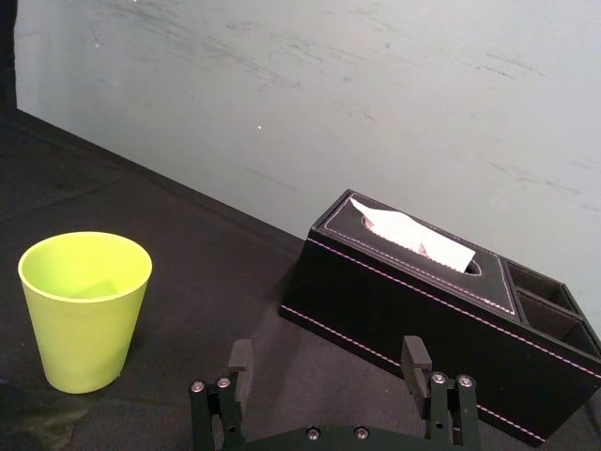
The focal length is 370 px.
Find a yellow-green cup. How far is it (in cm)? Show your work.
Position in the image: (84, 279)
Endpoints: (76, 232), (114, 379)
Size in pixels = √((114 - 76)² + (379 - 232)²) = 152 px
Real size ≈ 9.3 cm
Depth = focal length · real size / size in pixels = 370 · 9.3 / 152 = 22.6 cm
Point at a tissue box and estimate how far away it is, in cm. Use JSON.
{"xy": [500, 323], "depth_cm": 26.8}
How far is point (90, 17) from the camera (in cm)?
75.2
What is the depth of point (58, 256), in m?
0.211
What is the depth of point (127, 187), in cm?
44.7
